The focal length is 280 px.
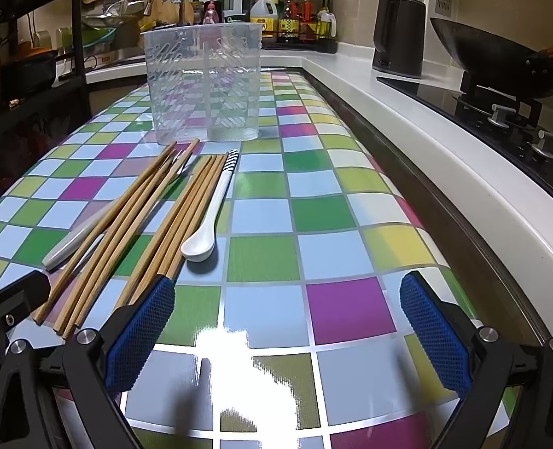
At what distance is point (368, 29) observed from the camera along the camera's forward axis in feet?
2.800

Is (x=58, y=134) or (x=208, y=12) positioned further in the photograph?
(x=208, y=12)

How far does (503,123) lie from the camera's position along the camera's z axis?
0.274 m

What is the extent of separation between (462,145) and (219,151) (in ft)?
0.923

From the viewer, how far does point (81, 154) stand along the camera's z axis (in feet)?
1.056

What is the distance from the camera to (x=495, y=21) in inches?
20.35

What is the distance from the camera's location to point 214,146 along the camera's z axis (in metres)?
0.345

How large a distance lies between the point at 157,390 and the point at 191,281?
7.7 centimetres

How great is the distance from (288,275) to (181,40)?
11.38 inches

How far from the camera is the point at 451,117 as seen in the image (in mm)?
320

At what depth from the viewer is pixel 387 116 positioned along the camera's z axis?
0.331 meters

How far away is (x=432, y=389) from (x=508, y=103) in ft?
1.804

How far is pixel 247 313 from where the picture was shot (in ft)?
0.529

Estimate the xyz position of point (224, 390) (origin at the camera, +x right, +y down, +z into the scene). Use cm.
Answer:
(-2.6, 8.5, 12.4)

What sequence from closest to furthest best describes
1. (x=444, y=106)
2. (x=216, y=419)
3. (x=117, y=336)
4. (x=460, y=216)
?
(x=117, y=336), (x=216, y=419), (x=460, y=216), (x=444, y=106)

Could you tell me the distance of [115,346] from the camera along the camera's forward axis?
0.066 metres

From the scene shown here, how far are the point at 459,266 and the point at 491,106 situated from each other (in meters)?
0.391

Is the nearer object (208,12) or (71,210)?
(71,210)

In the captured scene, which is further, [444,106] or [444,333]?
[444,106]

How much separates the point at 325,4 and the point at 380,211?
138.1 cm

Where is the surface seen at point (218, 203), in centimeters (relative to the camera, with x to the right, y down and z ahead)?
(-4.9, -1.8, 23.7)

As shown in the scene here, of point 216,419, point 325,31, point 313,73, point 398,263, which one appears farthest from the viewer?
point 325,31

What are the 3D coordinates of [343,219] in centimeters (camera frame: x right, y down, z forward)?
(5.5, -0.4, 22.7)
